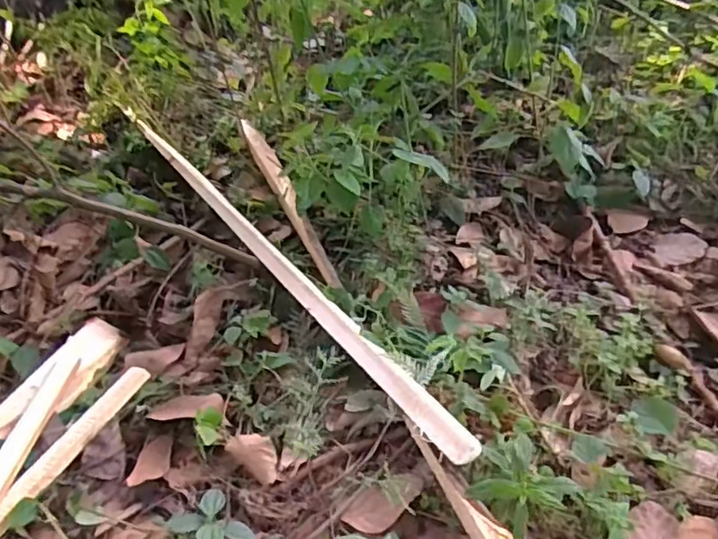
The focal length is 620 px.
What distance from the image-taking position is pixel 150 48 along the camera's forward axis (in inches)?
54.24

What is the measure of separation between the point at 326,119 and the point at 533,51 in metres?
0.46

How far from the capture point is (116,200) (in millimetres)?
1076

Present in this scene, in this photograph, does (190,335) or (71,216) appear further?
(71,216)

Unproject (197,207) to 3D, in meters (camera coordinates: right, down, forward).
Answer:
(-0.315, -0.120, 1.200)

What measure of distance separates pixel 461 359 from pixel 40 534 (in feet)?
1.74

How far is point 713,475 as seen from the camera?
71.5 cm

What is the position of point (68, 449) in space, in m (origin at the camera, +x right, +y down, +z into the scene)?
(-0.354, 0.219, 0.751)

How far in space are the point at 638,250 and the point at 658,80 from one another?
0.55 meters

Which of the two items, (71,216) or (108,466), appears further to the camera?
(71,216)

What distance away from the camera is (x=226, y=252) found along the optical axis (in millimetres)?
957

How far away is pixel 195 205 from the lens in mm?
1198

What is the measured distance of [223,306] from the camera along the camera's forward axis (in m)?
0.94

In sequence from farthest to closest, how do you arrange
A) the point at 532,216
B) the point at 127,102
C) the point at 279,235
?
the point at 127,102
the point at 532,216
the point at 279,235

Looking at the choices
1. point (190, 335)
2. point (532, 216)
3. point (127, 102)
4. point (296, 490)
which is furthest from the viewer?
point (127, 102)

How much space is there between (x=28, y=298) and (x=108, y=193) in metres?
0.24

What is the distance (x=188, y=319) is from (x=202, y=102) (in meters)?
0.78

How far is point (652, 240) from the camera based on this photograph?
108.9 centimetres

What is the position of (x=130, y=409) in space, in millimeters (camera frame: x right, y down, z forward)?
(-303, 186, 817)

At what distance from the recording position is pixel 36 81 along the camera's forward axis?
163.2cm

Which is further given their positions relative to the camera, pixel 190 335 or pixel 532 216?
pixel 532 216

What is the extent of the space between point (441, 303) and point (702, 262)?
0.48 meters

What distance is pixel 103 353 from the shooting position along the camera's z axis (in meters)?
0.89
